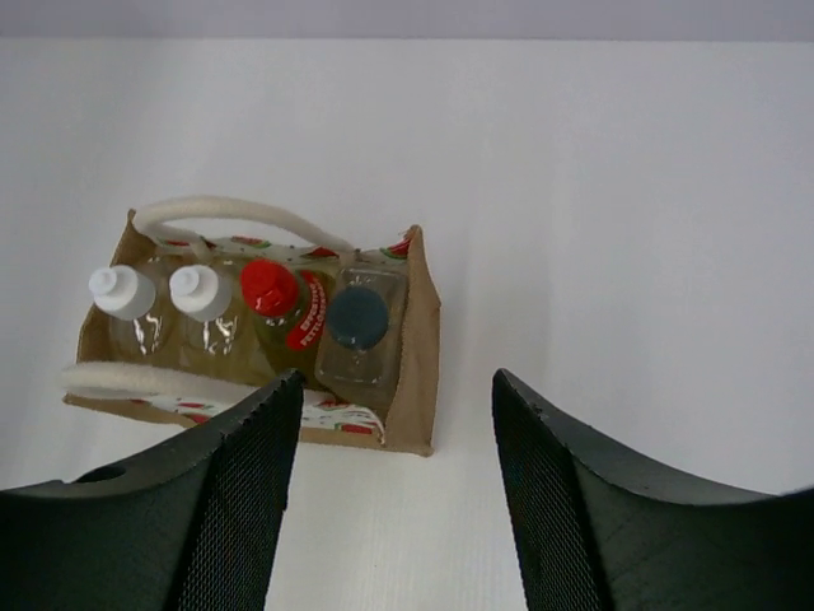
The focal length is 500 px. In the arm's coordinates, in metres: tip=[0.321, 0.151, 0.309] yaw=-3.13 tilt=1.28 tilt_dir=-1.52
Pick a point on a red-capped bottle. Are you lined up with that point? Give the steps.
Red-capped bottle: at (286, 299)
Where the gripper would land, going straight down: (447, 469)
Offset right in the picture ≈ -0.075 m
Offset up in the picture ≈ 0.073 m
Picture right, in the arm's axes = (cos(yaw), sin(yaw)) = (cos(-3.13), sin(-3.13)) = (-1.000, -0.012)
Picture up, in the arm's axes = (-sin(yaw), cos(yaw)) = (0.012, -1.000)
Move = offset right · picture right + offset up · picture up = -0.075 · (-1.000, -0.012) + 0.073 · (0.012, -1.000) = (0.076, -0.072) m
Target = tip + move = (0.321, 0.151) + (0.076, -0.072) = (0.397, 0.079) m
Distance to move = √(0.076² + (-0.072)²) = 0.105 m
Lined up (within 0.02 m)? 0.105 ≥ 0.02, so no
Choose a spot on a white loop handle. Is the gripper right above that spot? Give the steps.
White loop handle: at (196, 206)
Where the gripper would land, going straight down: (447, 469)
Offset right in the picture ≈ -0.100 m
Offset up in the picture ≈ 0.095 m
Picture right, in the arm's axes = (cos(yaw), sin(yaw)) = (cos(-3.13), sin(-3.13)) = (-1.000, -0.012)
Picture up, in the arm's axes = (-sin(yaw), cos(yaw)) = (0.012, -1.000)
Move = offset right · picture right + offset up · picture up = -0.100 · (-1.000, -0.012) + 0.095 · (0.012, -1.000) = (0.101, -0.094) m
Target = tip + move = (0.321, 0.151) + (0.101, -0.094) = (0.422, 0.057) m
Distance to move = √(0.101² + (-0.094)²) = 0.138 m
Lined up (within 0.02 m)? 0.138 ≥ 0.02, so no
